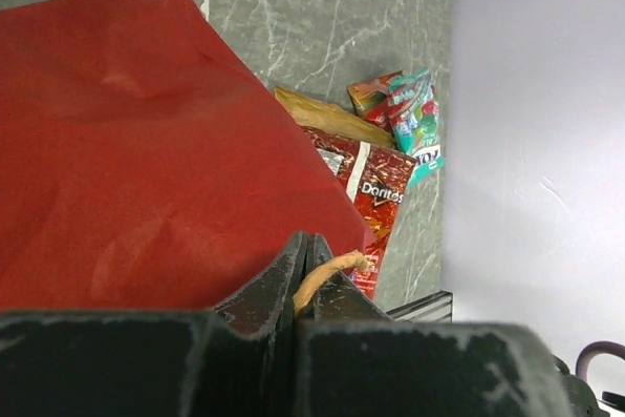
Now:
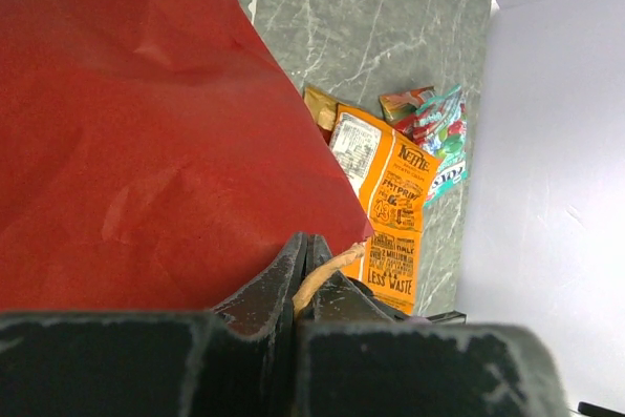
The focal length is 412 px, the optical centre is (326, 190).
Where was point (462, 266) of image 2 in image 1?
[445, 246]
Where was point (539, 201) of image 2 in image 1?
[515, 175]
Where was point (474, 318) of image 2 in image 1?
[461, 297]
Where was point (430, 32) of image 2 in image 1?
[394, 14]
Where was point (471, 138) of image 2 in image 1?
[444, 118]
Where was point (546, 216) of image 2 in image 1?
[523, 190]
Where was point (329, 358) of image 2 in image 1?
on the gripper
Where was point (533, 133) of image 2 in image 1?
[504, 108]
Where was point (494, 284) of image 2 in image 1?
[477, 260]
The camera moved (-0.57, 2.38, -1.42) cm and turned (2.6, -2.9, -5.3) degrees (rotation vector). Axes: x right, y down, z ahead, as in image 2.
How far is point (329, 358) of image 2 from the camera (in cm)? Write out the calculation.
Match in image 1: it moves with the camera, so can't triangulate
Depth by eye ≈ 3.3 cm
